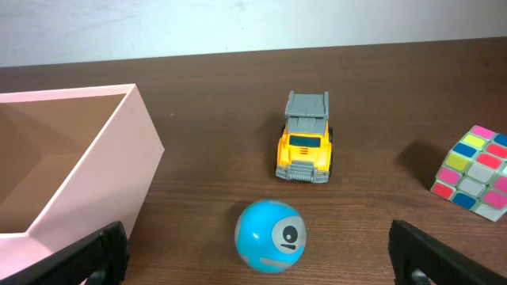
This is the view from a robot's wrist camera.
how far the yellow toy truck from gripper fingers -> approx. 190 millimetres
